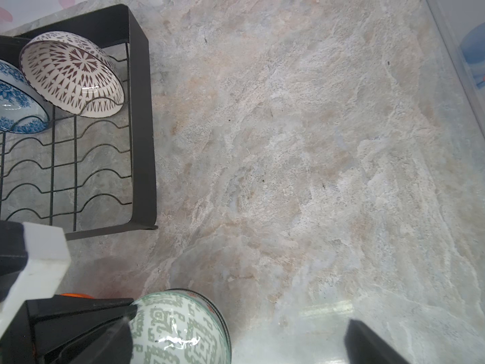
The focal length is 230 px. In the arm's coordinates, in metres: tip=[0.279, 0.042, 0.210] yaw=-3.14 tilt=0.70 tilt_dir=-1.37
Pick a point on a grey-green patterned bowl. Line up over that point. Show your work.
Grey-green patterned bowl: pixel (192, 318)
Going straight down, the gripper lands at: (262, 281)
Error right in the picture ≈ -0.046 m
Error up in the picture ≈ -0.013 m
Picture right, in the arm's axes = (cos(yaw), sin(yaw)) = (cos(-3.14), sin(-3.14)) = (-1.000, -0.002)
Picture up, in the arm's axes = (-sin(yaw), cos(yaw)) = (0.002, -1.000)
Move = error right · picture right + error up · picture up = -0.046 · (-1.000, -0.002) + (-0.013) · (0.002, -1.000) = (0.046, 0.013) m
New position = tip + move = (0.279, 0.042) + (0.046, 0.013) = (0.325, 0.055) m
Distance to move = √(0.046² + 0.013²) = 0.048 m
Lined up already (within 0.02 m)? 0.048 ≥ 0.02, so no
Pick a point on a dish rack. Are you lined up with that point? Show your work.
Dish rack: pixel (70, 176)
Going straight down, the gripper lands at: (262, 281)
Error right in the picture ≈ -0.294 m
Error up in the picture ≈ 0.142 m
Picture right, in the arm's axes = (cos(yaw), sin(yaw)) = (cos(-3.14), sin(-3.14)) = (-1.000, -0.002)
Picture up, in the arm's axes = (-sin(yaw), cos(yaw)) = (0.002, -1.000)
Move = error right · picture right + error up · picture up = -0.294 · (-1.000, -0.002) + 0.142 · (0.002, -1.000) = (0.294, -0.141) m
New position = tip + move = (0.279, 0.042) + (0.294, -0.141) = (0.573, -0.099) m
Distance to move = √(0.294² + (-0.141)²) = 0.326 m
Lined up (within 0.02 m)? 0.326 ≥ 0.02, so no
